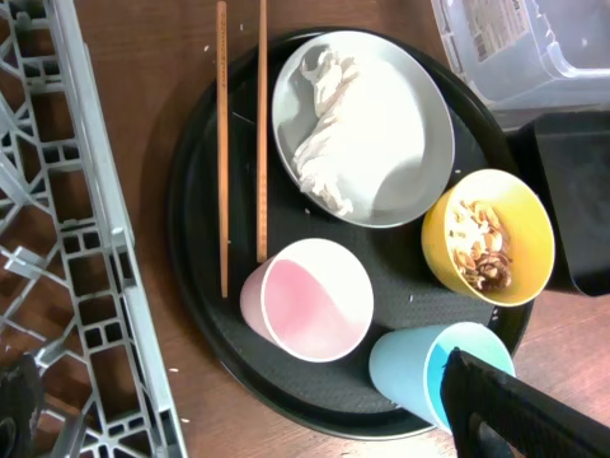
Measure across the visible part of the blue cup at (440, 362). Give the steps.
True size ≈ 8.6 cm
Edge pixels: (395, 402), (482, 326)
Apparent size = √((482 − 395)² + (402 − 326)²) = 116 px
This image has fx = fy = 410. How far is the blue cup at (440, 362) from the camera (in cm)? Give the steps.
Depth = focal length × true size ÷ apparent size = 410 × 8.6 ÷ 116 = 30.4 cm
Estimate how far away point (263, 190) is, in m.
0.344
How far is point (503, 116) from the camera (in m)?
0.442
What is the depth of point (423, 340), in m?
0.300
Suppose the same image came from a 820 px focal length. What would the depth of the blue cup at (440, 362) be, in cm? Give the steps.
Depth = focal length × true size ÷ apparent size = 820 × 8.6 ÷ 116 = 60.8 cm
